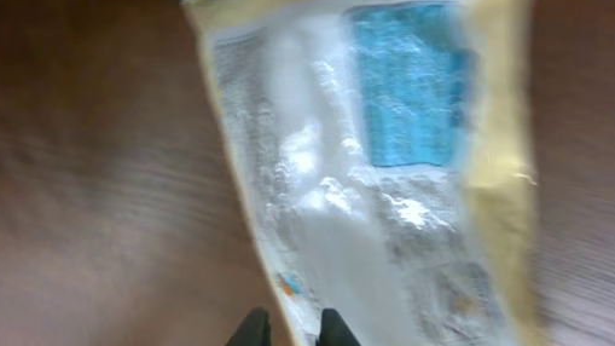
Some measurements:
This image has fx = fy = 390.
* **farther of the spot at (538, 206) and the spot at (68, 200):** spot at (68, 200)
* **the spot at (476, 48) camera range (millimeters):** 147
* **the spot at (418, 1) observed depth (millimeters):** 141
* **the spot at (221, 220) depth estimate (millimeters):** 216
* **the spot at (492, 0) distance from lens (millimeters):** 143
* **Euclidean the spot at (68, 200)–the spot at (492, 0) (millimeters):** 257
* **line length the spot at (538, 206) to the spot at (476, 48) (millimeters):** 72
